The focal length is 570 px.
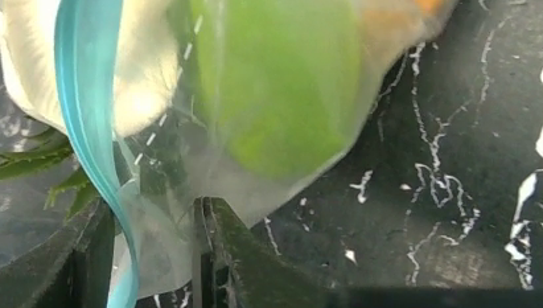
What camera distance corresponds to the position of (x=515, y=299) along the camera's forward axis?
0.038 meters

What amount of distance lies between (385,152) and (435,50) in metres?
0.051

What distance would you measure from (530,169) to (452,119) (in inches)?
1.45

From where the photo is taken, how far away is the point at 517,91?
0.845ft

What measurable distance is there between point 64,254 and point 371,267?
0.686 feet

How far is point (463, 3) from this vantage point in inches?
10.38

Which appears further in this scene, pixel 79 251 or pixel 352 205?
pixel 352 205

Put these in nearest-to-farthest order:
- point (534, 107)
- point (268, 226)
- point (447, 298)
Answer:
point (447, 298) → point (534, 107) → point (268, 226)

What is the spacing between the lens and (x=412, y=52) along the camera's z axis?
0.273 meters

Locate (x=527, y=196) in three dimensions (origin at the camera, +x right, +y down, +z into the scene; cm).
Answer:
(10.5, 1.8, 25.8)

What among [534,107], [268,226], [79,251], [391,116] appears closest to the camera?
[79,251]

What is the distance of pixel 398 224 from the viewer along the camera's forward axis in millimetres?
279

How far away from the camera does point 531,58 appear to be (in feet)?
0.836

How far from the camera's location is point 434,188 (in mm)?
272

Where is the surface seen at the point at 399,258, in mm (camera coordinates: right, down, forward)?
(58, 49, 279)

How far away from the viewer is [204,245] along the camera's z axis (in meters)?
0.113

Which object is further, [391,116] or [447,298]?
[391,116]

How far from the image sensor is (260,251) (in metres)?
0.104

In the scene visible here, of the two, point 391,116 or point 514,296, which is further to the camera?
point 391,116

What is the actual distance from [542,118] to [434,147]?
0.044 m

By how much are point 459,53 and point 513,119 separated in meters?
0.036

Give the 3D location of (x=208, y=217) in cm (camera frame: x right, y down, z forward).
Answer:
(-1.4, 1.4, 12.4)

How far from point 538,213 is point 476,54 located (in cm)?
7.1
